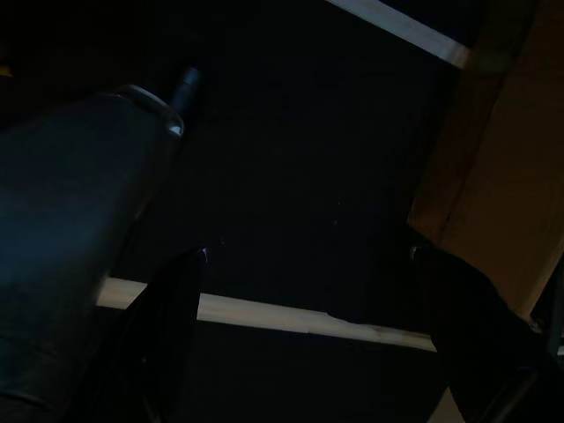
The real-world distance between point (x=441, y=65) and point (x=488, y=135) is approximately 7.5 in.
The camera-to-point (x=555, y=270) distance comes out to 16.6 in.
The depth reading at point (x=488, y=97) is 19.4 in.
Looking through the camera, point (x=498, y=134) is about 18.5 in away.
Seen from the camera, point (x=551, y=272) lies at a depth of 15.8 in.
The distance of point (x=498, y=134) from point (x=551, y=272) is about 7.3 in.
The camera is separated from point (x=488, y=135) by 19.1 in.
